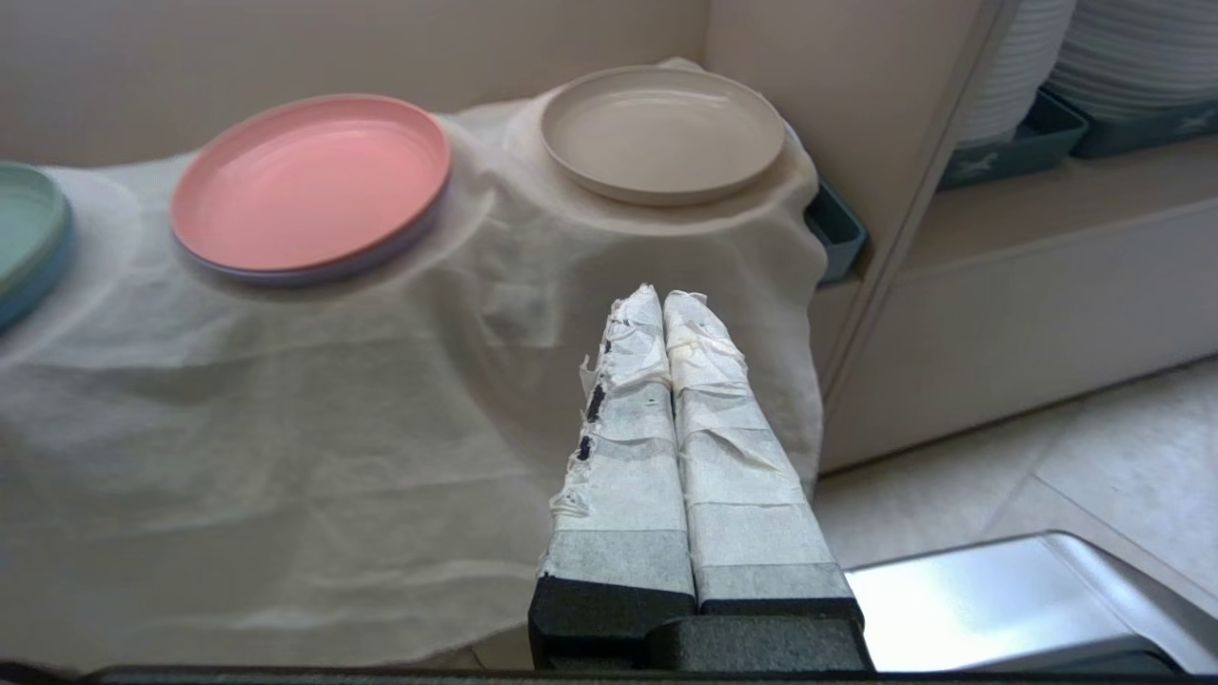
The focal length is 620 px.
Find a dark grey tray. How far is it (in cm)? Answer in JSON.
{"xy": [836, 229], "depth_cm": 52.4}
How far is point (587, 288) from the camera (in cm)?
44.2
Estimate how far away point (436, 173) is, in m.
0.464
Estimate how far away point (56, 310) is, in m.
0.402
